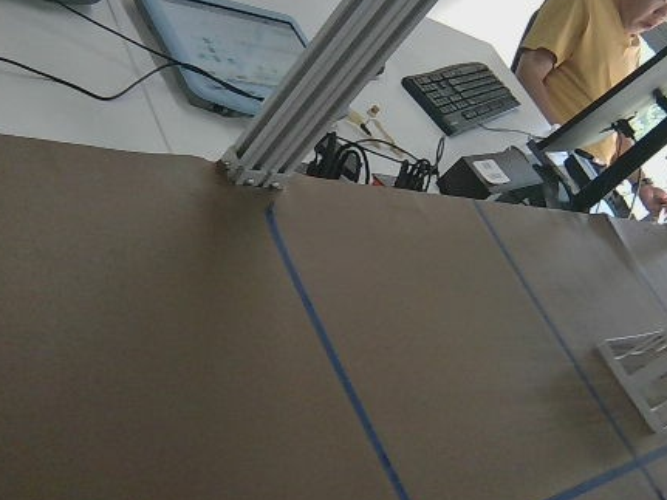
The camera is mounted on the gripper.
How much greater is the camera distance to the point at column 559, row 188 than to the point at column 20, row 39?
a) 4.8 in
b) 7.3 in
=> b
I want to know how far the point at column 19, row 321 is from the point at column 409, row 149.
a) 12.7 in
b) 27.2 in
=> b
The point at column 27, row 104 is how far from the camera?
a) 29.7 in
b) 7.7 in
c) 15.2 in
=> a
Depth check: is the point at column 533, row 474 in front of the point at column 19, row 321 from the camera's point of view?
a) No
b) Yes
=> a
how far apart the point at column 27, row 104 and the point at column 410, row 146
a) 20.9 in
b) 35.8 in
=> a
Find the distance between the point at column 410, row 146 and the camera.
a) 41.8 in
b) 20.6 in
=> a
Distance of the point at column 409, row 149 from the lens?
a) 28.7 in
b) 60.0 in
c) 41.5 in
=> c
Please compute the straight-line distance between the point at column 20, row 39 and the point at column 559, row 188.
a) 49.7 in
b) 27.8 in
c) 89.0 in
=> b
